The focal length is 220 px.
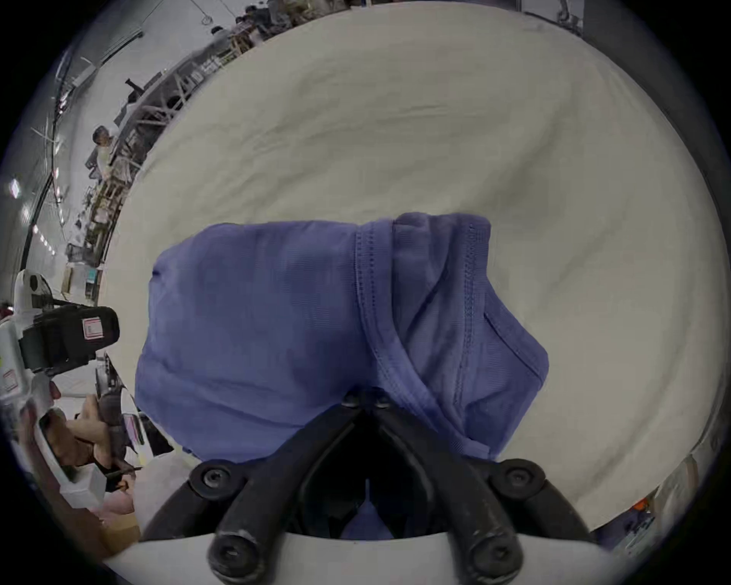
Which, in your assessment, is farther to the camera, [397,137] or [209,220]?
[209,220]

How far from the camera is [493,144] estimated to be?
0.109 m

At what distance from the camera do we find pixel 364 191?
0.128 m

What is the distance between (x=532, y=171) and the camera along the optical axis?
0.323 feet

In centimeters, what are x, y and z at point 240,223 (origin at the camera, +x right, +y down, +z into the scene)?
(-10.4, -5.8, 15.7)

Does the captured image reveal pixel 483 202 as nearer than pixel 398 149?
Yes

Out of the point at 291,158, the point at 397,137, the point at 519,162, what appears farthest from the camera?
the point at 291,158

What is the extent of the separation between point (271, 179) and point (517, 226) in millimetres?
183

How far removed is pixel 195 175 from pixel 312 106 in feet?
0.619

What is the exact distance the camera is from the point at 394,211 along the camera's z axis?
0.120 meters

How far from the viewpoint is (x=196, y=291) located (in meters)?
0.168

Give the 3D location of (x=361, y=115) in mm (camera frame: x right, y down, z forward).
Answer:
(-4, -149, 144)

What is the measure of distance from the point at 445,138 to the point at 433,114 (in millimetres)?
31

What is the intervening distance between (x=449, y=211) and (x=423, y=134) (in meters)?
0.068

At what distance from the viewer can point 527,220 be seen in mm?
99

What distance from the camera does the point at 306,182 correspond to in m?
0.144

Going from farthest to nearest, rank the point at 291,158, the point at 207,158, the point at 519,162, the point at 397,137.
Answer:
the point at 207,158
the point at 291,158
the point at 397,137
the point at 519,162

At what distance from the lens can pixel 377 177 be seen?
0.127m

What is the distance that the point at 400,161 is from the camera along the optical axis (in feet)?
0.410

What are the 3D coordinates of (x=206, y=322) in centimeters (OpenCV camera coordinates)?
(-14.8, 2.8, 16.8)

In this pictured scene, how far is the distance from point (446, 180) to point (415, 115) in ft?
0.240

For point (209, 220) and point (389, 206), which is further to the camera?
point (209, 220)
